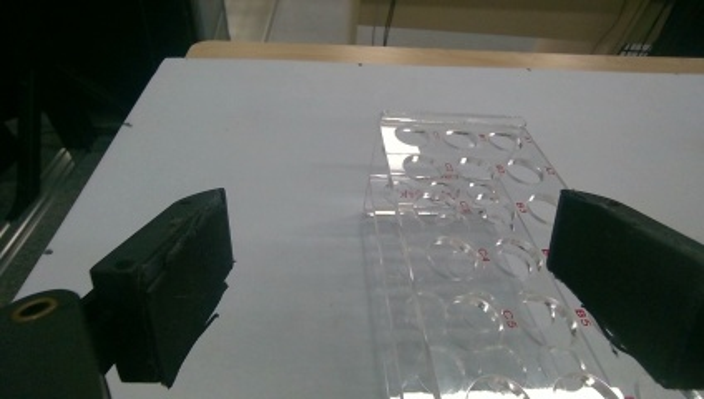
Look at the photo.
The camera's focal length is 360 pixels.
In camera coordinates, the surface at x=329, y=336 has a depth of 17cm.
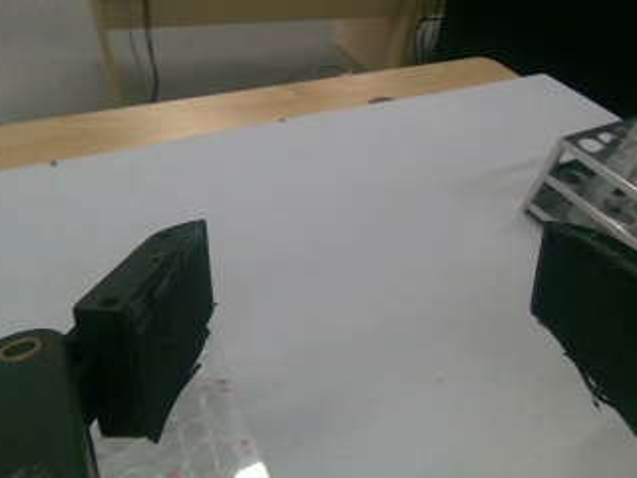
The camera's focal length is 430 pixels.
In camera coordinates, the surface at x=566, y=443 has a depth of 23cm.
